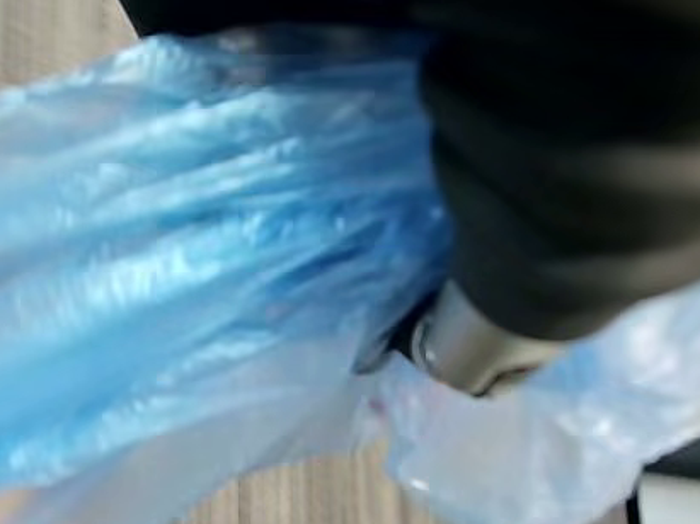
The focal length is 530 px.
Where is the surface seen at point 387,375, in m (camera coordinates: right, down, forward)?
(0.008, 0.026, 0.118)

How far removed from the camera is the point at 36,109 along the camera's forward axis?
93mm

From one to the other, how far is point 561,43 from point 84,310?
0.288ft

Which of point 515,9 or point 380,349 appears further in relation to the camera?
point 380,349

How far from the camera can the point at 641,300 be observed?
69mm

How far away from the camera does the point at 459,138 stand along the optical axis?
0.064 m

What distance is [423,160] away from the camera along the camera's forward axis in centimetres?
9.3

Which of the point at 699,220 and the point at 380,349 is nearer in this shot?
the point at 699,220

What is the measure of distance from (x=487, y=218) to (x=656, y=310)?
0.067 metres

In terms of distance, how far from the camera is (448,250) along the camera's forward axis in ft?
0.311

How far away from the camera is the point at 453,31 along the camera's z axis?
0.192 feet

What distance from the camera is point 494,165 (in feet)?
0.200

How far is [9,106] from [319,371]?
0.236ft

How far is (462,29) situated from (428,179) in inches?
1.54

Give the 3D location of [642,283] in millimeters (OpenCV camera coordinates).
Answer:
(37, 3, 64)

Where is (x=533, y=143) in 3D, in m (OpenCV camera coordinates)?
(0.019, -0.012, 0.055)

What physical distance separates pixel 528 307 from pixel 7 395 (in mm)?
95

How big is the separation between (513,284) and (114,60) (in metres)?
0.074

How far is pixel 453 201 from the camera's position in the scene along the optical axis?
2.82 inches

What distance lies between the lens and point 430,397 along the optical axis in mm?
93
